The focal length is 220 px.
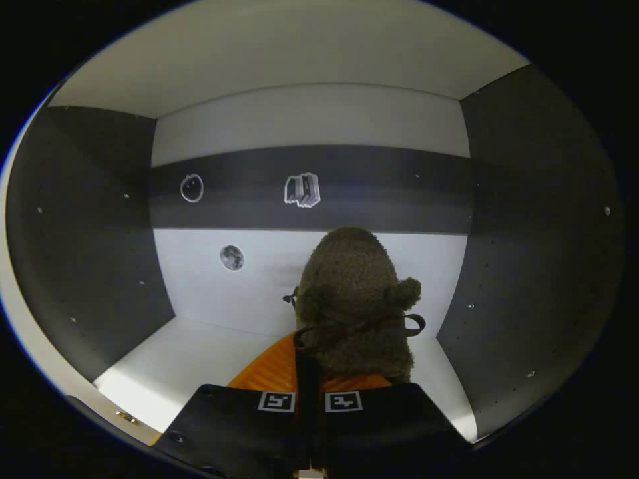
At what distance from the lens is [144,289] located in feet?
0.84

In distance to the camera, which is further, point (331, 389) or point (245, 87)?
point (245, 87)

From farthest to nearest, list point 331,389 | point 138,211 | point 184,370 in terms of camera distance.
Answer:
point 138,211 → point 184,370 → point 331,389

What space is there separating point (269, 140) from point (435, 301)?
339 mm

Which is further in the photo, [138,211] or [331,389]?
[138,211]

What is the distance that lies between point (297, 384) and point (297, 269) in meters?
0.20

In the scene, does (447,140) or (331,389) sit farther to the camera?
(447,140)

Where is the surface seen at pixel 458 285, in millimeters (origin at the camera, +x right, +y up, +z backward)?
(201, -73, -254)

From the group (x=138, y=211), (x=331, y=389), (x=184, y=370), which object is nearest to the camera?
(x=331, y=389)

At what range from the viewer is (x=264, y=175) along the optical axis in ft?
0.82

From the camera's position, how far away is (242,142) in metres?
0.24

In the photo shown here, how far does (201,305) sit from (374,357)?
32.5 cm

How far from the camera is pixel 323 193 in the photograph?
0.25m

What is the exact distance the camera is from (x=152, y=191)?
0.27 m

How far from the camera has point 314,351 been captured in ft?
0.33

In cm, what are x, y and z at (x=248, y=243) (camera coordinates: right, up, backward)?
(-9.4, -0.6, -27.3)

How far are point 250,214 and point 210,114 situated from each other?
0.629ft

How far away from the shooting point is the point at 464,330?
211mm

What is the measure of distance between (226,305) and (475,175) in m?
0.42

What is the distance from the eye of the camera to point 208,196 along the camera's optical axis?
0.861 feet

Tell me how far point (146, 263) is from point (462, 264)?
49.0cm

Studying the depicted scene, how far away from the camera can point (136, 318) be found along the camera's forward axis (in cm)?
22.6

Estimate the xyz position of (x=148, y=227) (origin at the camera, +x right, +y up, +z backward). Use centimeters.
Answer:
(-28.5, 2.5, -27.4)
